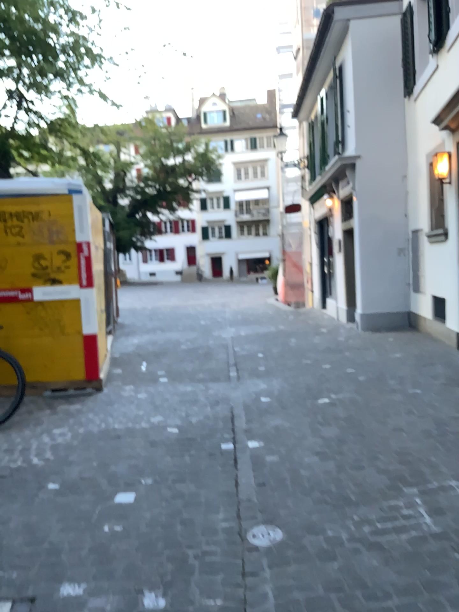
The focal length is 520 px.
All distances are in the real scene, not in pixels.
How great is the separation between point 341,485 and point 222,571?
3.30 feet

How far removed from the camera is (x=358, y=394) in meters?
4.89

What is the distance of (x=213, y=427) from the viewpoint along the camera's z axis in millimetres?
4332

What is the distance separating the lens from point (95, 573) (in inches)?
89.1

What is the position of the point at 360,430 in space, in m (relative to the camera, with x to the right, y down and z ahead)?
(1.00, 0.99, 3.90)

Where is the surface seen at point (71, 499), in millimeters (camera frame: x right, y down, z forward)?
(-922, 1179, 3035)

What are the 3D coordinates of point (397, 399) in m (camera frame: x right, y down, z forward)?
(1.50, 0.89, 4.61)

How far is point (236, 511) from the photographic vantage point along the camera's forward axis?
2.80m

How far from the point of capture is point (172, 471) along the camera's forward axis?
3.44 metres

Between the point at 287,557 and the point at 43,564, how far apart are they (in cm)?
111

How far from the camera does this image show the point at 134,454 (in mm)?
3789

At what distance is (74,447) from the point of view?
401cm

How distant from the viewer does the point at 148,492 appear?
3.10 m

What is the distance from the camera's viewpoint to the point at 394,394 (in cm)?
477

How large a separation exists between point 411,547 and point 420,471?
33.1 inches
